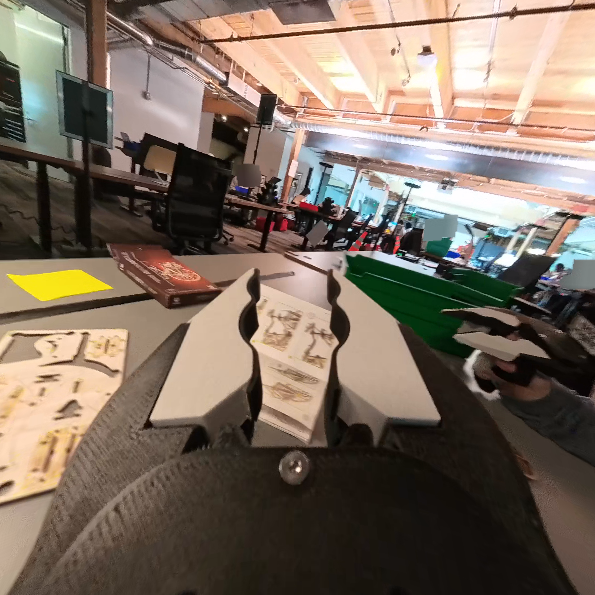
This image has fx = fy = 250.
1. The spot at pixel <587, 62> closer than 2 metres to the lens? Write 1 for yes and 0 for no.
0
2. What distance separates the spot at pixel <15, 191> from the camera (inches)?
127.1 inches
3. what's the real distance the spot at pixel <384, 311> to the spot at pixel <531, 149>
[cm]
634.9 centimetres
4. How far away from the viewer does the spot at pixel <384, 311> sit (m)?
0.100 metres
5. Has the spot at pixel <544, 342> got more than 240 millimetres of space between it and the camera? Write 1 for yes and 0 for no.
1
